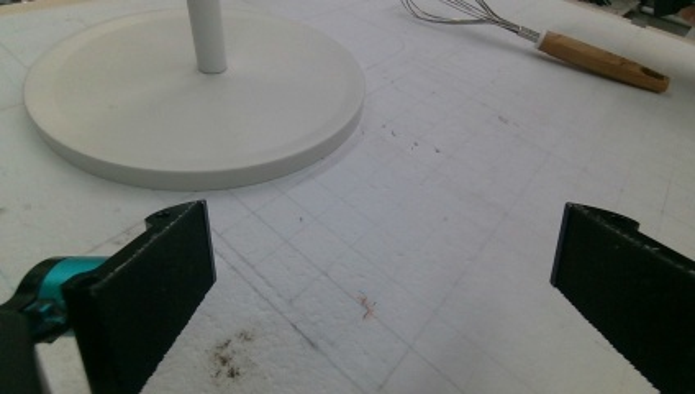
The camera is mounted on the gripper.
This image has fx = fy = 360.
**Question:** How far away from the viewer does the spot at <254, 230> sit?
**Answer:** 16.7 cm

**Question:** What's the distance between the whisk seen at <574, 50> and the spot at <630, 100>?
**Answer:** 6.9 cm

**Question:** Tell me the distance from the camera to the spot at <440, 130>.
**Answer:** 24.5 cm

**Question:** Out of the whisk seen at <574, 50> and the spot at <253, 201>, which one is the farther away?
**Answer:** the whisk seen at <574, 50>

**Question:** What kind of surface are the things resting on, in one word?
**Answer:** Table

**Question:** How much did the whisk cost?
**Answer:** Can't tell from the photo

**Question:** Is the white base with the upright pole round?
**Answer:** Yes, it's round

